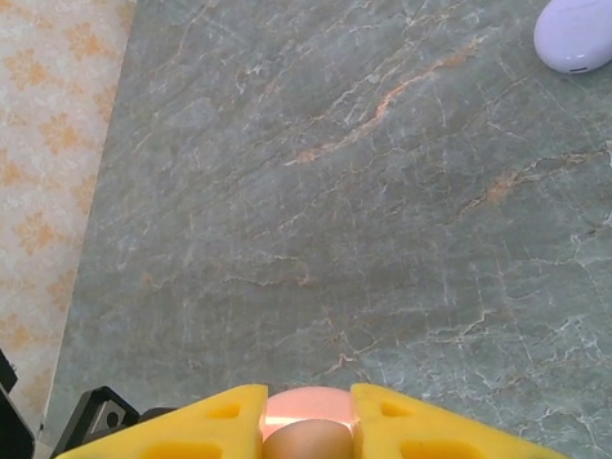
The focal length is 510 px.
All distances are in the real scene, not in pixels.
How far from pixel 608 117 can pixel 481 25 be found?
108mm

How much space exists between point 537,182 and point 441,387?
131mm

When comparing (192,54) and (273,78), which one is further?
(192,54)

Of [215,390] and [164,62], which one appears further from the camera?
[164,62]

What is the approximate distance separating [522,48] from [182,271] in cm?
35.4

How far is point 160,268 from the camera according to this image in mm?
523

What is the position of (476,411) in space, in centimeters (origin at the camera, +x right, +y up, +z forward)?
(9.5, -10.2, 28.2)

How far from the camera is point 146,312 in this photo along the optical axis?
0.526 meters

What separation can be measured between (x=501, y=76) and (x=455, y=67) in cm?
3.5

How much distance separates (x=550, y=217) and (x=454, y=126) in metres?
0.088

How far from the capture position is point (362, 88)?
0.386 meters

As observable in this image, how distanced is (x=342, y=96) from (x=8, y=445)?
32.9 centimetres

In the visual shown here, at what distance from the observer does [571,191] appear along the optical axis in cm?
27.0

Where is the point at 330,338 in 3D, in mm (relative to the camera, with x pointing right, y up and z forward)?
(17, -77, 360)

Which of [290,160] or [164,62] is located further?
[164,62]

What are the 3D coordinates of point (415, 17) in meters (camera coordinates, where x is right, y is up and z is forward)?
(0.081, 0.156, 0.365)

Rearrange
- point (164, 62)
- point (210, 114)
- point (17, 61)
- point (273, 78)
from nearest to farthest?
point (273, 78) < point (210, 114) < point (164, 62) < point (17, 61)

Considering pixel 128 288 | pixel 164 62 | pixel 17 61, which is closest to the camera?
pixel 128 288

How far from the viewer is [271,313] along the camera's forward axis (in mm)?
405

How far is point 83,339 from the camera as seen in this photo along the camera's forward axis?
0.608 meters

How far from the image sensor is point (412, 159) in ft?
1.123

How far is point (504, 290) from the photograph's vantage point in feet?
0.933

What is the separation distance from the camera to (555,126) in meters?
0.282
